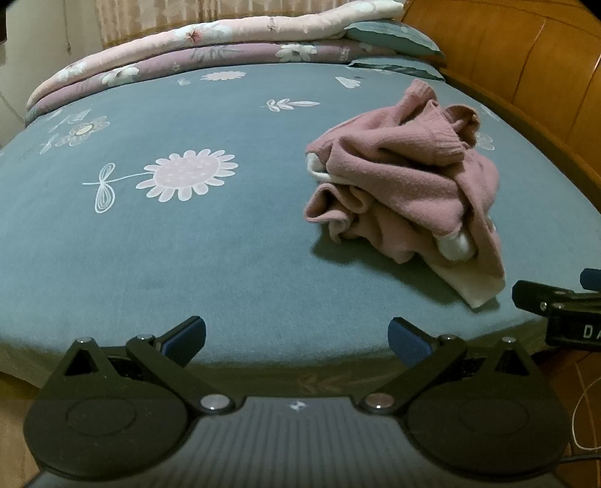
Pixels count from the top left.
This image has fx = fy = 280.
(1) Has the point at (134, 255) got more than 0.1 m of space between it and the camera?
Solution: yep
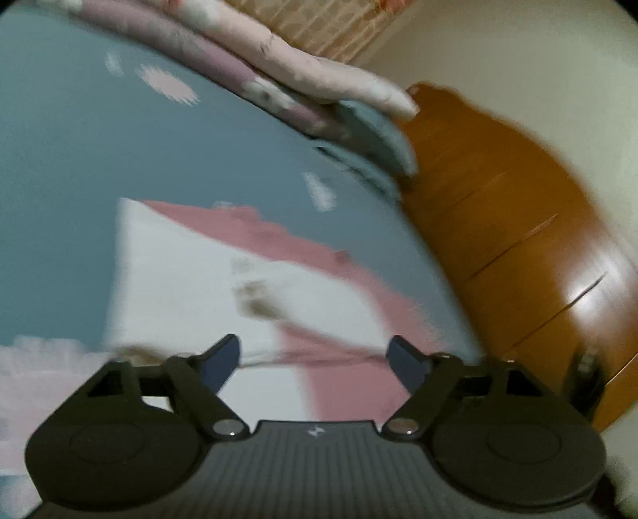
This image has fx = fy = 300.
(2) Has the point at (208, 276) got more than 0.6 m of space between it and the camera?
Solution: nope
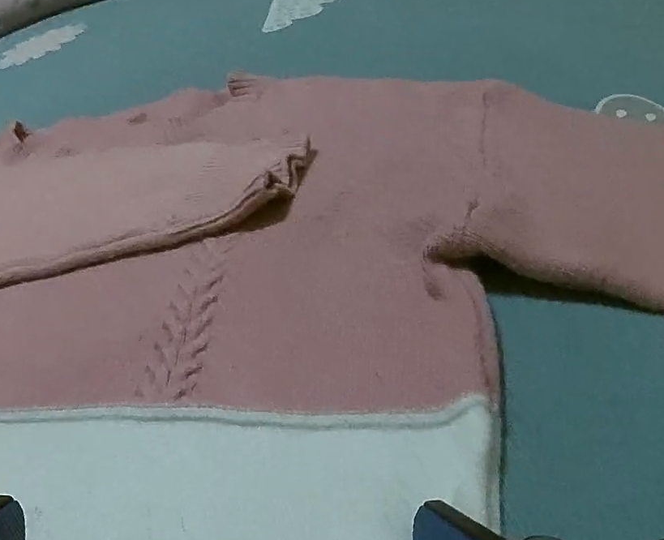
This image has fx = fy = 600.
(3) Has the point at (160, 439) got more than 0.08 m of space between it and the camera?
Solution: yep
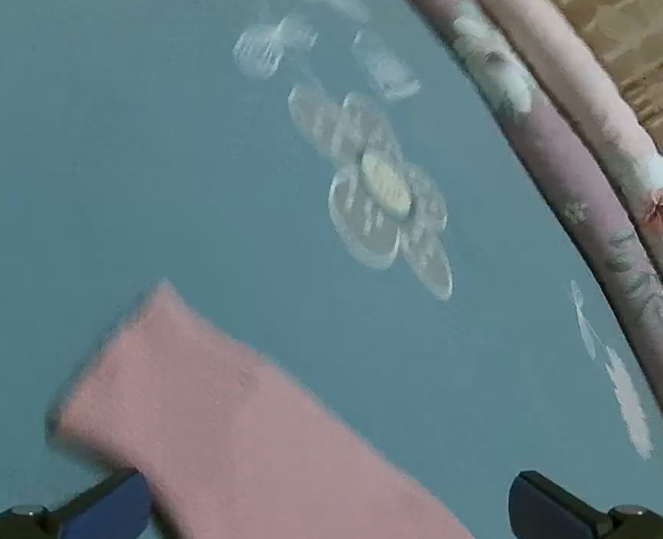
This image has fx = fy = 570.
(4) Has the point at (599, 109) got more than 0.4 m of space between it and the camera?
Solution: yep
